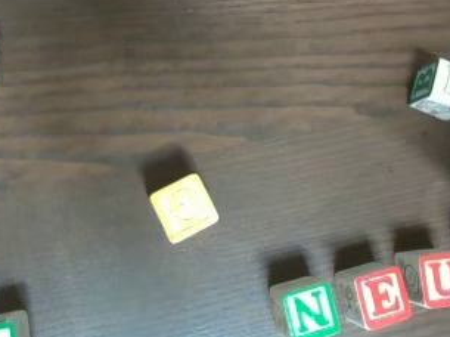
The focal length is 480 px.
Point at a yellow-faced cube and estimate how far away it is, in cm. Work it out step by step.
Location: (185, 210)
Edge pixels: (172, 183), (196, 232)
Size in the image = √((196 − 172)² + (232 − 183)²) = 55 px
Physical size ≈ 3.0 cm
Distance from the camera = focal length × physical size ÷ size in the image = 480 × 3.0 ÷ 55 = 26.2 cm
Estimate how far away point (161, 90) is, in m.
0.31
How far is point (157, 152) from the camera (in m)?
0.30
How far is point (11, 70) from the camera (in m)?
0.30
